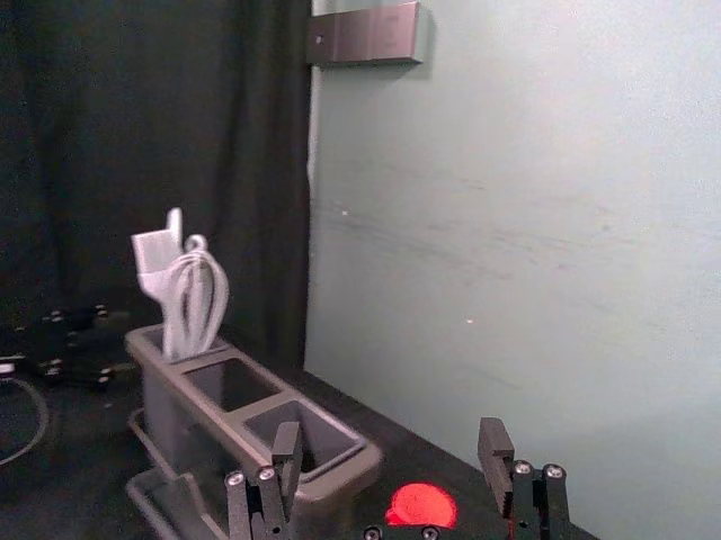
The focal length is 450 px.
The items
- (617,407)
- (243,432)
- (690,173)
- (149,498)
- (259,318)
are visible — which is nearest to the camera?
(243,432)

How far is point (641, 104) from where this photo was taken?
580 mm

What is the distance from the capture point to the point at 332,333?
1.029 metres

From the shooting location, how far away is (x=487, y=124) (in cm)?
71.9

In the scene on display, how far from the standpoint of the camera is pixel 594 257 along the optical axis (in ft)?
2.123

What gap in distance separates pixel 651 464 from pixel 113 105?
1.041 m

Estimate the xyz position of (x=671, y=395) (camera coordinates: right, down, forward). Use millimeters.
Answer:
(432, 172, 608)

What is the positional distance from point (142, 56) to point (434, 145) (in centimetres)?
53.7

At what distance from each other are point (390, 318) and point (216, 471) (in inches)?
21.73

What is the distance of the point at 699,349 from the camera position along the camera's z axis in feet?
1.903

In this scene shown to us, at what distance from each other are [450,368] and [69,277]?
0.731 metres

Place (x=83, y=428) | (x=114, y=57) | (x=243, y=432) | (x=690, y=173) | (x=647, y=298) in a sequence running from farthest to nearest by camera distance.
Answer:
(x=114, y=57) > (x=647, y=298) > (x=690, y=173) > (x=83, y=428) > (x=243, y=432)

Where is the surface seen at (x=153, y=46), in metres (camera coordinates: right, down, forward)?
(-0.364, -0.398, 0.778)

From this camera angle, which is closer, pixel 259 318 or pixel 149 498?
pixel 149 498

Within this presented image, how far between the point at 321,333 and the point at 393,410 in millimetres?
245

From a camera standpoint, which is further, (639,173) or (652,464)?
(652,464)

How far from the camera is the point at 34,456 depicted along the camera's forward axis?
0.434m

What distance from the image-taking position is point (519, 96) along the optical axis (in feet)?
2.225

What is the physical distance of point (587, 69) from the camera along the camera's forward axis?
614 mm

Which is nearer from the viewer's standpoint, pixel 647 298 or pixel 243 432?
pixel 243 432

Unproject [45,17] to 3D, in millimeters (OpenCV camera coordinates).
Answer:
(-482, -390, 675)

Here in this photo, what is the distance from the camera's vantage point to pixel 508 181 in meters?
0.711

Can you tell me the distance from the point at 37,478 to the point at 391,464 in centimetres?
34.3
